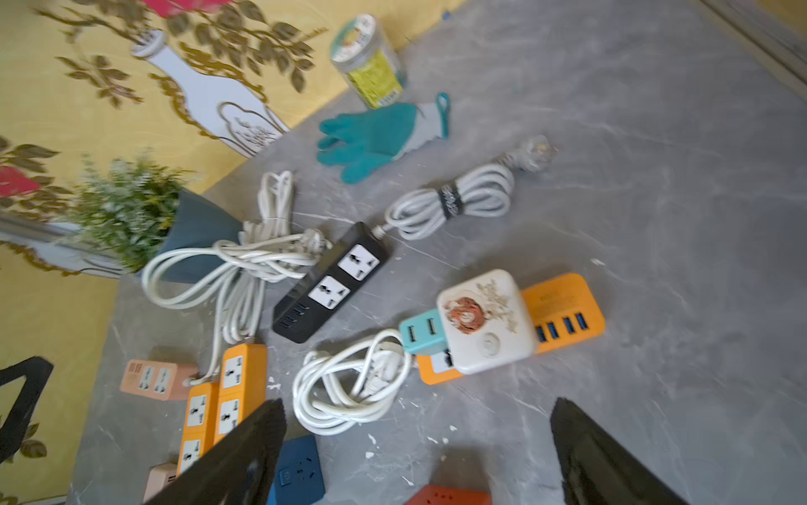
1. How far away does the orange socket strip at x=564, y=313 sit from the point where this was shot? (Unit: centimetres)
22.7 cm.
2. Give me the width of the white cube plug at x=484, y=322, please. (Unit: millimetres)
Probably around 61 mm.
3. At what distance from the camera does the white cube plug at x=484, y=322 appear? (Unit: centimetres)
The white cube plug at x=484, y=322 sits about 20.1 cm away.
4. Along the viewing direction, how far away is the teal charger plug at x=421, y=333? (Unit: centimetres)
Estimated at 23.2 cm.
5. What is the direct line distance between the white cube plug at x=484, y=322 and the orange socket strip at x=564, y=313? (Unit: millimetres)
Somewhere around 74 mm.
